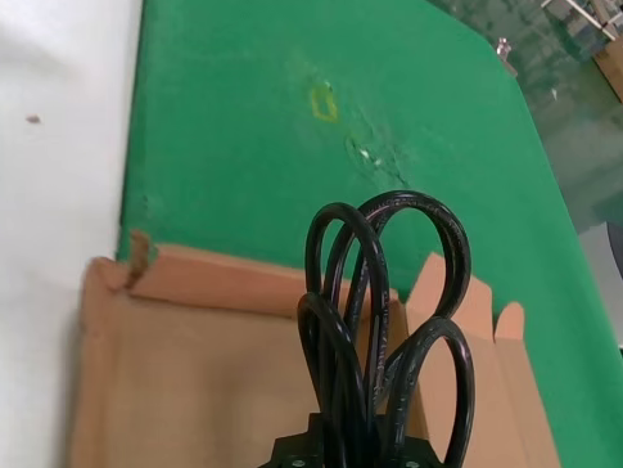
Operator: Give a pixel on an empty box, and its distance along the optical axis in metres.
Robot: [185, 374], 0.29 metres
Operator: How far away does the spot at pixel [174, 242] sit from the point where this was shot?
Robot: 0.33 metres
